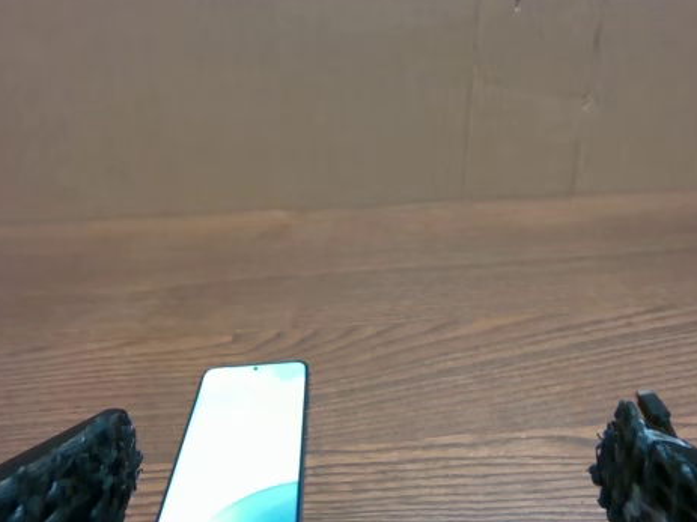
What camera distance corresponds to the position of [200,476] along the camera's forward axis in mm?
285

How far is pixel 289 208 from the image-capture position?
635mm

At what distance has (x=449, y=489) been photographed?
272mm

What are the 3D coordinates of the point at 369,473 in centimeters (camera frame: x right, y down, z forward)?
(1.3, 12.5, 28.6)

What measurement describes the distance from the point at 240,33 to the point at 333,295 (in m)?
0.309

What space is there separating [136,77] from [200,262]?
8.84 inches

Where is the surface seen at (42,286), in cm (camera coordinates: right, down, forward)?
(-30.0, 2.5, 49.7)

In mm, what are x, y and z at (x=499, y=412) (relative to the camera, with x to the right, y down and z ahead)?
(100, 101, 317)

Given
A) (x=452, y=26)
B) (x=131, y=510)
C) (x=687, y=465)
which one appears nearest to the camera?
(x=687, y=465)

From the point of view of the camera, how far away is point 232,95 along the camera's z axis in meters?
0.568

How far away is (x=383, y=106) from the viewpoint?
1.895 feet

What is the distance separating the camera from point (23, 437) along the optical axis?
32.8cm

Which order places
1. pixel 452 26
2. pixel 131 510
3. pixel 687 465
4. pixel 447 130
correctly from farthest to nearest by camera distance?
pixel 447 130 → pixel 452 26 → pixel 131 510 → pixel 687 465

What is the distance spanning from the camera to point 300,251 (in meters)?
0.530

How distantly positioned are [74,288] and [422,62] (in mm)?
438

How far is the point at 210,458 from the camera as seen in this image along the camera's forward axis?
0.971ft

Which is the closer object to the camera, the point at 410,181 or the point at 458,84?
the point at 458,84

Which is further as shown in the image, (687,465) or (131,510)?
(131,510)

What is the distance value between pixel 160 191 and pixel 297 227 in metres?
0.184

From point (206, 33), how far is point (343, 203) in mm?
246

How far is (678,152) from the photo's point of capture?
24.04 inches

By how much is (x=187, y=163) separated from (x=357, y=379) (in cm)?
38.1

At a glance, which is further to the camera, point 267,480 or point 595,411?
point 595,411
